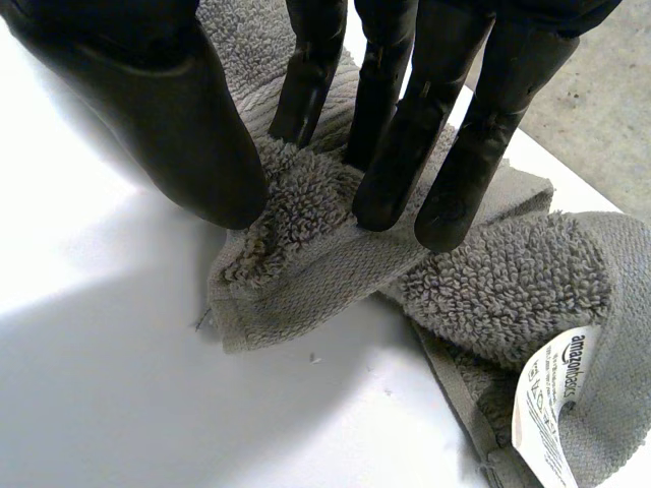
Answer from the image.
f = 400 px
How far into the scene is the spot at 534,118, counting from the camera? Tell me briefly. Its depth is about 23.4 inches.
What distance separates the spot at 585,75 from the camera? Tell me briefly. 21.5 inches, roughly.
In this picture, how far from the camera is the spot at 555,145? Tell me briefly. The depth is 23.1 inches.
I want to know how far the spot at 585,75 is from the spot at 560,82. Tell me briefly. My estimate is 1.2 inches.
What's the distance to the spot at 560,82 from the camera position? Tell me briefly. About 22.2 inches from the camera.
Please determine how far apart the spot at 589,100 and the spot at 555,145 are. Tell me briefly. I get 2.8 inches.
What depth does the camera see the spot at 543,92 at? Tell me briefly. Maybe 22.8 inches.
